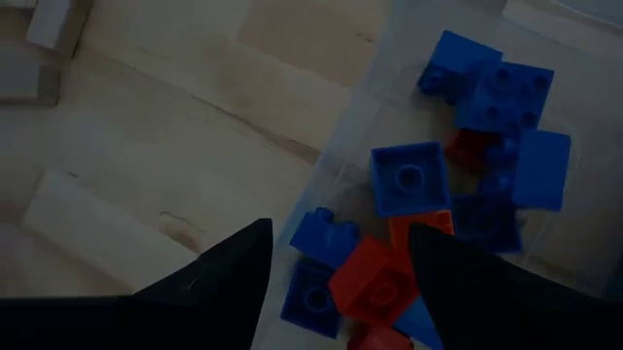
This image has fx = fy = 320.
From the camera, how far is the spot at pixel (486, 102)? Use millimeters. 143 mm.
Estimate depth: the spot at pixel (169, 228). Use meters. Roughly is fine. I'd say 0.21 m.
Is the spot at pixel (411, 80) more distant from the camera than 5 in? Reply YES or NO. YES
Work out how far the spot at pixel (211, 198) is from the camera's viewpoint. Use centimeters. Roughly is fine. Roughly 21 cm.
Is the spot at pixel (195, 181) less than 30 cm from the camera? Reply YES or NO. YES
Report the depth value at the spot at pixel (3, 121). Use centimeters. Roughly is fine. It's about 23 cm away.
